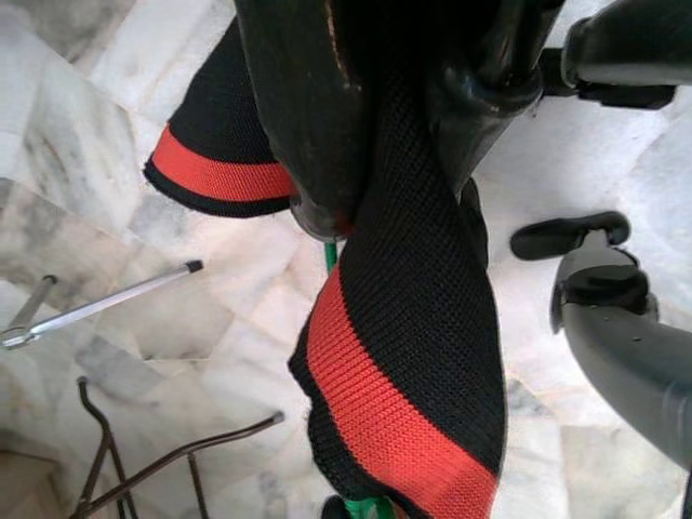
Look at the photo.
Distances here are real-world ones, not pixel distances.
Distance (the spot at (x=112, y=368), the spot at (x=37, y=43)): 78 centimetres
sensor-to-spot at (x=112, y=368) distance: 114 centimetres
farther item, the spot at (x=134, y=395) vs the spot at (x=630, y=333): the spot at (x=134, y=395)
